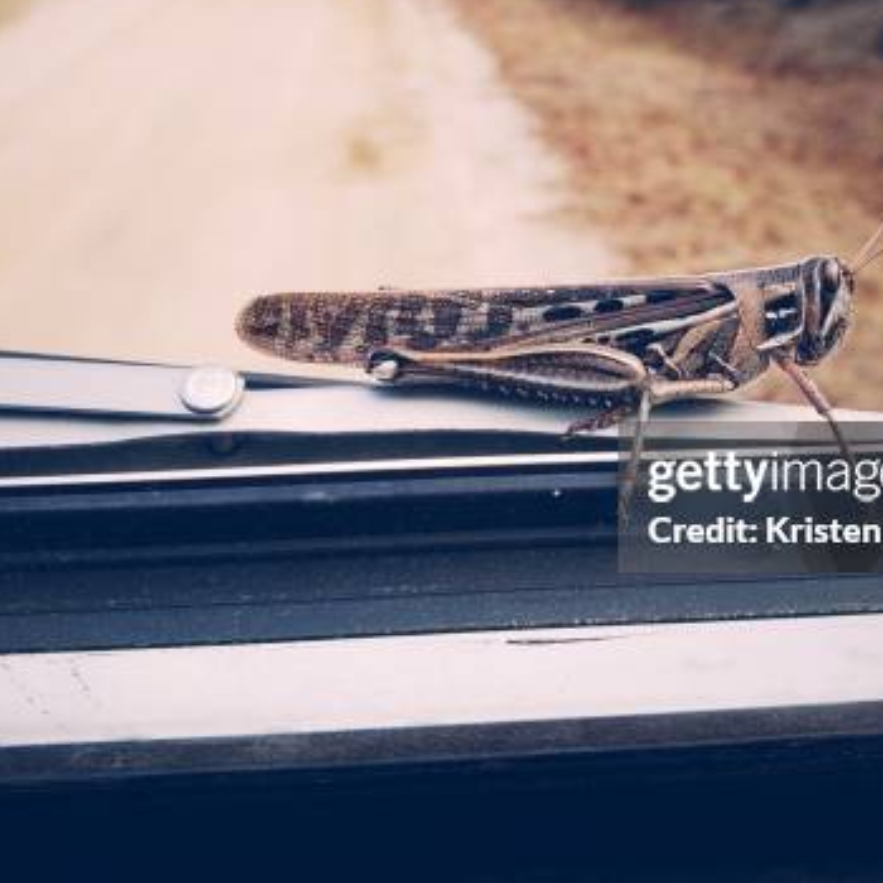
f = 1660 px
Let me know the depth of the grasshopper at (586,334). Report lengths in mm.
It's about 146 mm away.
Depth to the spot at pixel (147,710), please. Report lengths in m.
About 0.133 m.
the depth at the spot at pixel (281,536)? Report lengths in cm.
Looks like 13.8 cm.
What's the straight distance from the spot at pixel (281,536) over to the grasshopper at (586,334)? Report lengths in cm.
Close to 3.2 cm.
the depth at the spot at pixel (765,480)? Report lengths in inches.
Maybe 5.6 in.
